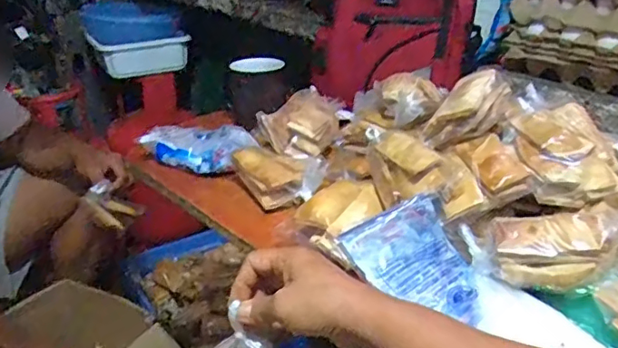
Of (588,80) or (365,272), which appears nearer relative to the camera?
(365,272)

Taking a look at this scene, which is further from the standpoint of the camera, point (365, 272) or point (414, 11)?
point (414, 11)

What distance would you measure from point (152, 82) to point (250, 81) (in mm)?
816

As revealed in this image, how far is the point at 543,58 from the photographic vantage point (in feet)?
2.380

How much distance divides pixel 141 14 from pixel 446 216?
1.232 m

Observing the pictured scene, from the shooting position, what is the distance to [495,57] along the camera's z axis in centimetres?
77.6

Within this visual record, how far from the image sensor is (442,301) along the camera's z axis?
1.521 ft

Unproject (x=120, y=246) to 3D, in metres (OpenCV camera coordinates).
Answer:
(-0.476, 0.182, 1.432)

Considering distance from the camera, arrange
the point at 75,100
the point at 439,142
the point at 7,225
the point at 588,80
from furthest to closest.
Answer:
the point at 75,100 > the point at 7,225 > the point at 588,80 > the point at 439,142

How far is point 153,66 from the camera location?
4.893 feet

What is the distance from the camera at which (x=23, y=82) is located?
1603 millimetres

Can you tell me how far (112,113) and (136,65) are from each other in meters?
0.190

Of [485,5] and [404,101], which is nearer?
[404,101]

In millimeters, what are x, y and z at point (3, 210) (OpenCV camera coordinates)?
(-655, 79, 1226)

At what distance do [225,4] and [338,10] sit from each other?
523 millimetres

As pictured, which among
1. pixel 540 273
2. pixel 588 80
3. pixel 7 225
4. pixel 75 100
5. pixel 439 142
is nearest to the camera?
pixel 540 273

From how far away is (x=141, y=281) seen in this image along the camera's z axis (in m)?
1.430

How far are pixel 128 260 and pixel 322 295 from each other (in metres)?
1.141

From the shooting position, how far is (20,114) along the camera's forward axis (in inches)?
48.14

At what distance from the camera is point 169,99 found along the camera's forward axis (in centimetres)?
155.1

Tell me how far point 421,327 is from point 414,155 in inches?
7.91

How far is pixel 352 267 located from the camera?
49.5cm

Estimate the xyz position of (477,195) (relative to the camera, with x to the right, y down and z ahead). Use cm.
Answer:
(15.2, 1.9, 49.8)
